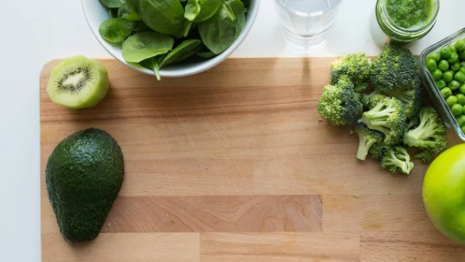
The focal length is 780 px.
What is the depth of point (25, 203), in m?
0.686
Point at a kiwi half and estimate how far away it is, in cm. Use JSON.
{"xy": [78, 82], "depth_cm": 64.5}
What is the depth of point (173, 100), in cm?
66.4
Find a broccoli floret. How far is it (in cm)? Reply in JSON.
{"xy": [386, 118], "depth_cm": 63.8}
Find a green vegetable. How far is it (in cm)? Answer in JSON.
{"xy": [84, 182], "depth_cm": 63.6}
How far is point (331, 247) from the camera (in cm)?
66.2
